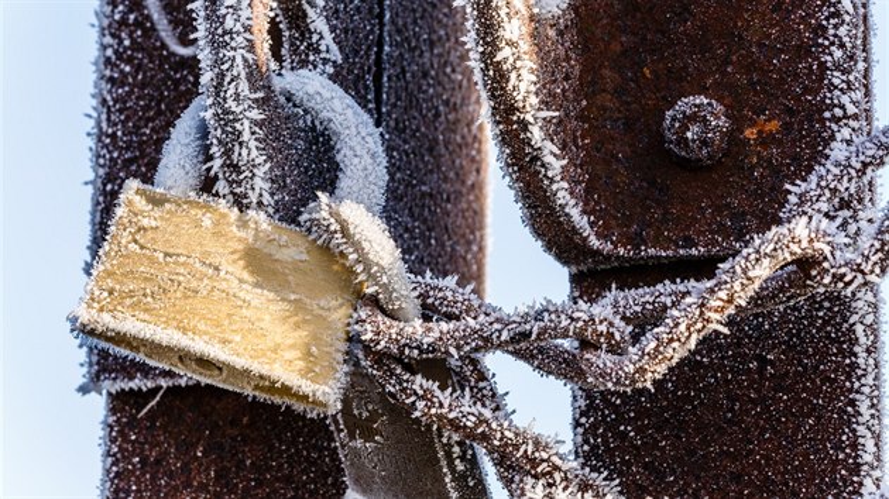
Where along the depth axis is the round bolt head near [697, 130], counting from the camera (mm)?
About 387 millimetres.
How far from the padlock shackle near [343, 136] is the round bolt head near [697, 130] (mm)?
About 67 millimetres.
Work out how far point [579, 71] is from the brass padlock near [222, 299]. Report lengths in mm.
About 84 millimetres.
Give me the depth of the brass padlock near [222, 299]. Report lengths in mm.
About 362 millimetres.
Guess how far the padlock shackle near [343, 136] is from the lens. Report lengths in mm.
About 389 millimetres.
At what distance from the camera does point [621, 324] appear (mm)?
About 355 millimetres.
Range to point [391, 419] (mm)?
About 379 millimetres.
